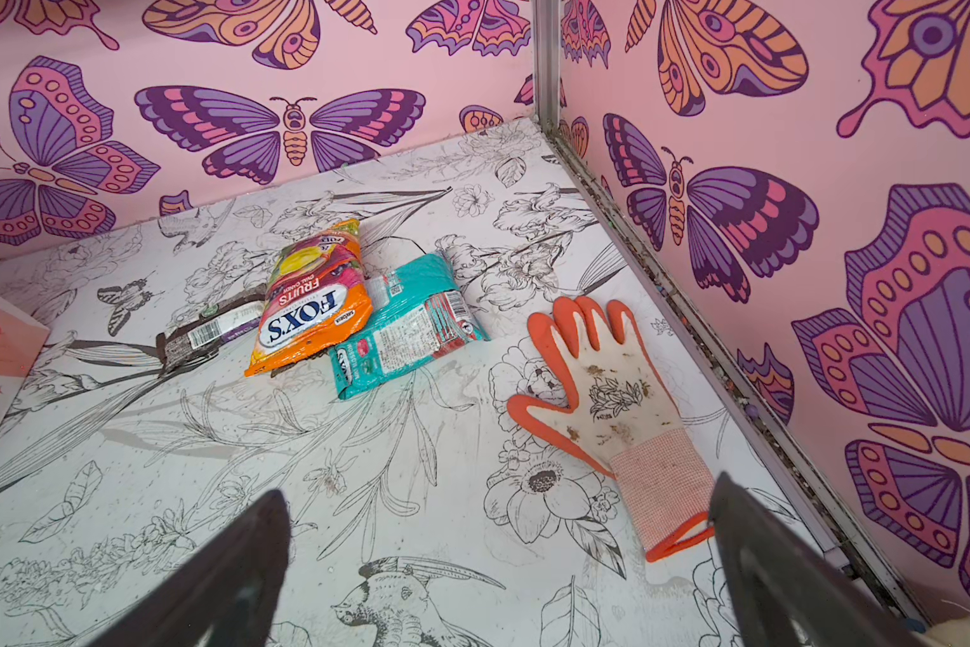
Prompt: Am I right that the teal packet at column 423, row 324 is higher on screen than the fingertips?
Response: yes

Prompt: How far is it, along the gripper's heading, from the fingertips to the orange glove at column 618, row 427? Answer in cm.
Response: 20.0

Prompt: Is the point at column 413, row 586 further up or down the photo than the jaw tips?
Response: down

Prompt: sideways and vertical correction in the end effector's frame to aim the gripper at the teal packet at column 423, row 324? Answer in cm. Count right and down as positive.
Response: [-7.1, 15.2]

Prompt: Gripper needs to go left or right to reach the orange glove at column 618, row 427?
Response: right

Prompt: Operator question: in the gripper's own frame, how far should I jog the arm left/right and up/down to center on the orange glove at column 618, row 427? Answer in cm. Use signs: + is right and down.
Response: [10.2, 18.3]

